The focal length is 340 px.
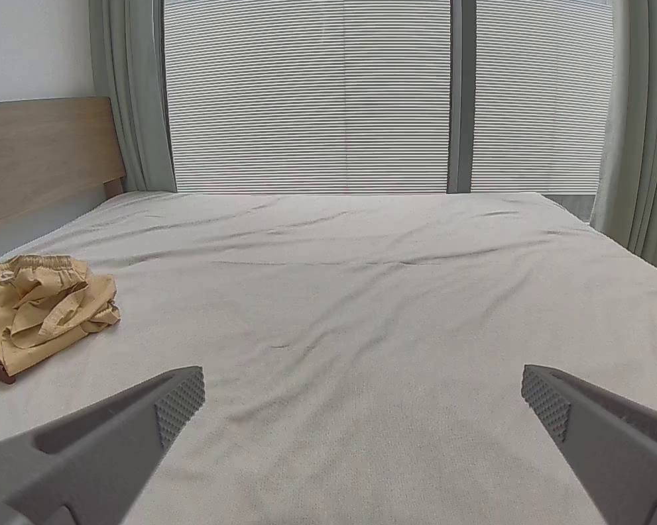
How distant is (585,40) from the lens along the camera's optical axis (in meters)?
1.072

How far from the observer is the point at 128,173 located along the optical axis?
1.525m

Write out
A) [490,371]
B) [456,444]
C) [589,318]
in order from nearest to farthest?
[456,444] → [490,371] → [589,318]

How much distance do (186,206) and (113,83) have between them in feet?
2.410

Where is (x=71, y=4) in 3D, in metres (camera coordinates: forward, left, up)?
(1.069, 1.208, 1.085)

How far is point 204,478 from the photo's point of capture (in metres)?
0.369

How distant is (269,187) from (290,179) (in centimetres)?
11.3

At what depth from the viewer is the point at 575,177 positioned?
1.341 meters

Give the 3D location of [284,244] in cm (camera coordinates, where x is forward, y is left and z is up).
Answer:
(96.5, 12.3, 4.9)

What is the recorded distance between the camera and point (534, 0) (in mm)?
1046

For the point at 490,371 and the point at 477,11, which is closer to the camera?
the point at 490,371

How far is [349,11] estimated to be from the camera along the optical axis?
4.121ft

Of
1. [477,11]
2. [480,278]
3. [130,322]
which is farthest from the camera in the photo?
[477,11]

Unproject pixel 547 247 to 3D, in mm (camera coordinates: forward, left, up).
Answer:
(847, -606, 24)

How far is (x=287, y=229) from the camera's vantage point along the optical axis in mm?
1079

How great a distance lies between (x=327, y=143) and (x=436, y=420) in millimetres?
1333

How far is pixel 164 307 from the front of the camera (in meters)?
0.691

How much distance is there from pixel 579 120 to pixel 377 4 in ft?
3.546

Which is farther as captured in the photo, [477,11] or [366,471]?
[477,11]

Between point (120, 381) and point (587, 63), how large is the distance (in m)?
1.934

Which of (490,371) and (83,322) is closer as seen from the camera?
(490,371)

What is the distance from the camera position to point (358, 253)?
35.41 inches

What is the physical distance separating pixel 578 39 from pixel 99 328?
6.450 feet
